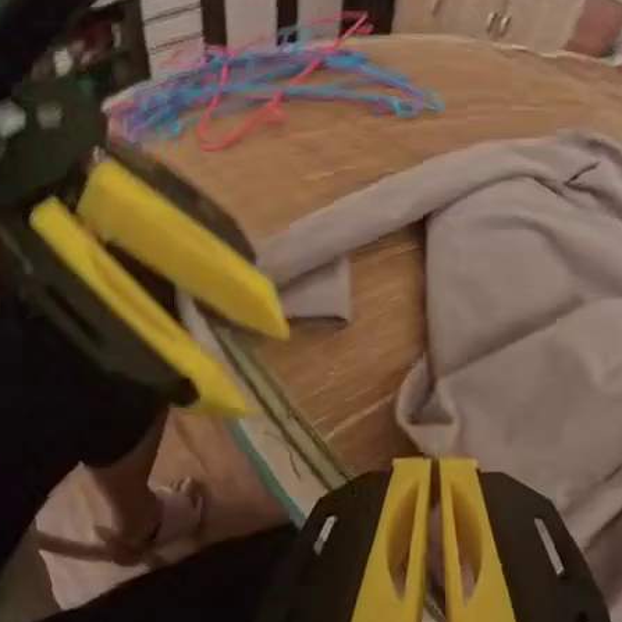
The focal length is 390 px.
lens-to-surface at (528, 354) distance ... 232mm
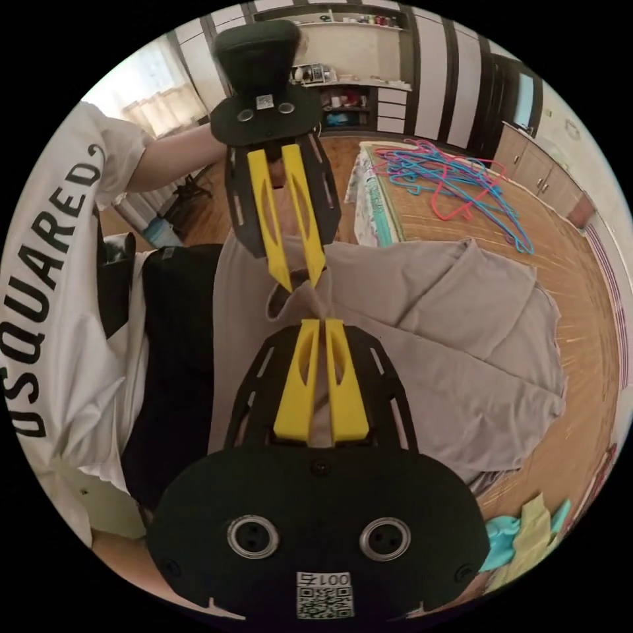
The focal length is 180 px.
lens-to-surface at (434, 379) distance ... 210mm
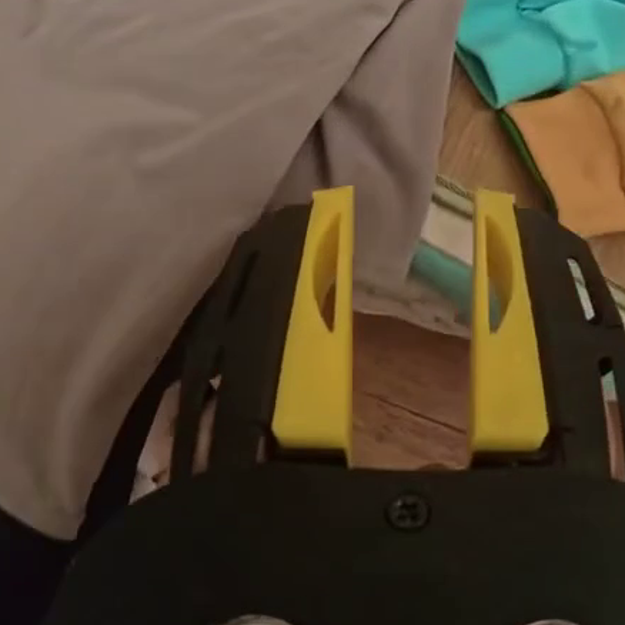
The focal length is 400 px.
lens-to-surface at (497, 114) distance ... 223mm
